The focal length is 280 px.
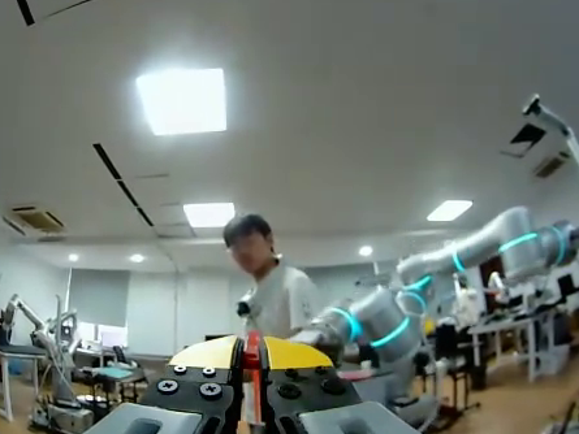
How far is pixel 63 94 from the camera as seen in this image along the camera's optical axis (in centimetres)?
130.4

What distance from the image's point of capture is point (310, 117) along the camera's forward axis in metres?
2.07

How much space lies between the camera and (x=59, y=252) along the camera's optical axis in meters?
3.52

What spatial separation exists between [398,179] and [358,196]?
55.4 centimetres

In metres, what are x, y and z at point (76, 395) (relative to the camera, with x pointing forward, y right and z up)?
(1.619, -1.979, -1.754)

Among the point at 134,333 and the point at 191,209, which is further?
the point at 134,333

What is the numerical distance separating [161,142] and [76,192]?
4.529 ft

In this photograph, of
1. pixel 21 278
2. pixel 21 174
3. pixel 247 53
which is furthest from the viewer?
pixel 21 278

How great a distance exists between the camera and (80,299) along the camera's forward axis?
4.21 metres

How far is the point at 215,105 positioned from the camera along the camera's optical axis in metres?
1.76

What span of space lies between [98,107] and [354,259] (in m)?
4.75

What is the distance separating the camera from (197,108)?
1.75 meters

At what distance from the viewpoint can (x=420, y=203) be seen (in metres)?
3.74

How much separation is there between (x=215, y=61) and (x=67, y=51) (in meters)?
0.99

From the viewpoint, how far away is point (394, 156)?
104.64 inches

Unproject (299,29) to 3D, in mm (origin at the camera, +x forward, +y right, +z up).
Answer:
(1349, 96, 1101)

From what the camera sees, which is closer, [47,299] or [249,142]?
[249,142]

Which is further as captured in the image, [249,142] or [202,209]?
[202,209]

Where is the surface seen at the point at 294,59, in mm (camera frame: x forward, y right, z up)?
(1553, 60, 1004)

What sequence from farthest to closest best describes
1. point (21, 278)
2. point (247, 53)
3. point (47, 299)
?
point (47, 299)
point (21, 278)
point (247, 53)

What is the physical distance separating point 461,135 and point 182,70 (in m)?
2.62

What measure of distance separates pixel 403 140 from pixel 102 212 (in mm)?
3516

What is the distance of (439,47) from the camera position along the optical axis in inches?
57.11
